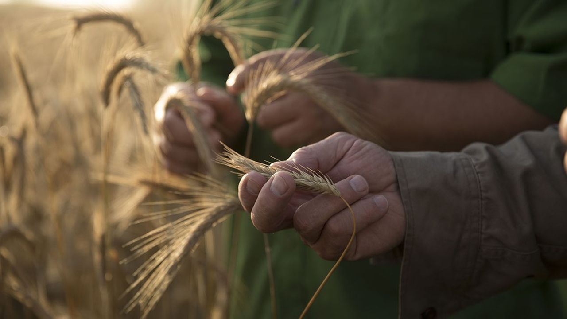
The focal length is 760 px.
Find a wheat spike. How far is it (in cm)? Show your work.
Location: (307, 85)
Edge pixels: (251, 70), (382, 141)
Apparent size = √((382 − 251)² + (141 − 70)²) = 149 px
Real size ≈ 12.5 cm
Distance from the camera = focal length × real size / apparent size = 760 × 12.5 / 149 = 63.8 cm
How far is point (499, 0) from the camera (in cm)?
70.7
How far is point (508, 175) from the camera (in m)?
0.565
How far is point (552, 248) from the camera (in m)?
0.564
